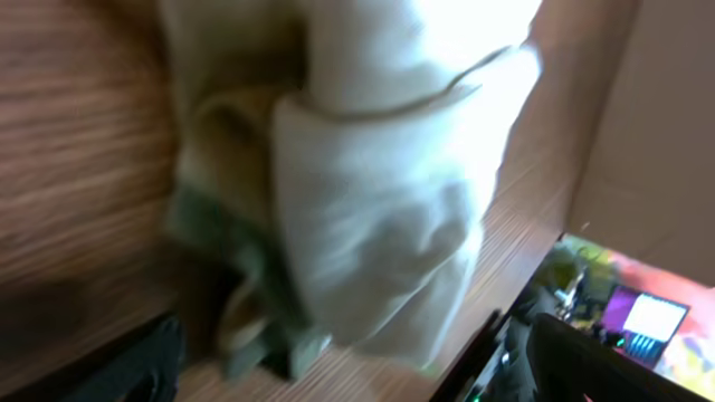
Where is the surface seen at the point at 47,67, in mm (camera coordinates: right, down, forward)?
(-62, -27, 72)

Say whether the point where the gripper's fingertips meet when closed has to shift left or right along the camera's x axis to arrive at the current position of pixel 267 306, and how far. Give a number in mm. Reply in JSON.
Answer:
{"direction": "left", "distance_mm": 29}

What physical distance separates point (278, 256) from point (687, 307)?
246.7 cm

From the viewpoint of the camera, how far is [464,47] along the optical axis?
0.09 meters

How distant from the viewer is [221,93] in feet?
0.31

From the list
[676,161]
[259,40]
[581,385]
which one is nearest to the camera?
[581,385]

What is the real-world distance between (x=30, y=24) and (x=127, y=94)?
0.064 feet

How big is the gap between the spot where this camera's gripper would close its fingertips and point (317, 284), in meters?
0.02

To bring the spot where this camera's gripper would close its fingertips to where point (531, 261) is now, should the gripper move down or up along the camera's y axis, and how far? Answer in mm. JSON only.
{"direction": "down", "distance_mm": 61}

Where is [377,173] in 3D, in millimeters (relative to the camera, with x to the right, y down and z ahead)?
(5, -7, 95)

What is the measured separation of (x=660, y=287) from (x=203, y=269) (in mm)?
2439

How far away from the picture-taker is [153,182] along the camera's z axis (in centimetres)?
9.5

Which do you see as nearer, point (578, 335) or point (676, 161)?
point (578, 335)

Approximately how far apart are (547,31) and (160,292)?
31.6cm

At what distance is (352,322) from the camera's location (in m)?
0.12

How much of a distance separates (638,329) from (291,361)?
2.52 metres

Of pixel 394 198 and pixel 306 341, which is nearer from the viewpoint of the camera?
pixel 394 198

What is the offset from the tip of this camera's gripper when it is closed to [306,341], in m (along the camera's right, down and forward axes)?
(-0.019, 0.019, 0.041)

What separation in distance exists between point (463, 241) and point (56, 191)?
105 mm

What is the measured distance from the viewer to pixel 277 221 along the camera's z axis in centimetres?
10.5

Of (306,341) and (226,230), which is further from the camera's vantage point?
(306,341)

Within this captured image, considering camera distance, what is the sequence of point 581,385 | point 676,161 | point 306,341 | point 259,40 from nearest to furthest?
point 581,385, point 259,40, point 306,341, point 676,161

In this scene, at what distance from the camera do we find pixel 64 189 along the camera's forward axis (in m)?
0.08

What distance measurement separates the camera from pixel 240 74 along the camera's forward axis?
0.10 m

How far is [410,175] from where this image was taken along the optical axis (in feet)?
0.32

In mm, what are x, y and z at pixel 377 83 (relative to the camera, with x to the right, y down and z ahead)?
(4, -29, 87)

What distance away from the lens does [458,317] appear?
0.36 m
